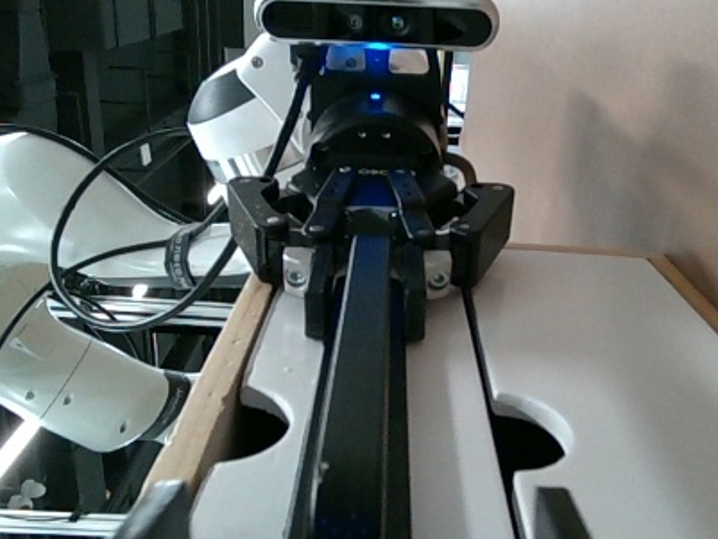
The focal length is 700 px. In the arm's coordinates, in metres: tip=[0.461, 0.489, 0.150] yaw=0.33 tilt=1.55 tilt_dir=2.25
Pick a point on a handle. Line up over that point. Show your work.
Handle: at (357, 436)
Going straight down, the gripper lands at: (365, 509)
Error right in the picture ≈ 0.028 m
Error up in the picture ≈ -0.007 m (measured in the arm's xy plane; from this camera angle, the point appears above the landing spot)
Picture right, in the arm's axes = (cos(yaw), sin(yaw)) = (cos(0.33), sin(0.33)) = (0.946, 0.324)
Picture up, in the arm's axes = (-sin(yaw), cos(yaw)) = (-0.324, 0.946)
Move = error right × picture right + error up × picture up = 0.028 × (0.946, 0.324) + (-0.007) × (-0.324, 0.946) = (0.029, 0.002) m
Target = tip + move = (0.461, 0.489) + (0.029, 0.002) = (0.490, 0.491) m
Length of the move = √(0.029² + 0.002²) = 0.029 m
Already lined up (within 0.02 m)? 0.029 ≥ 0.02, so no
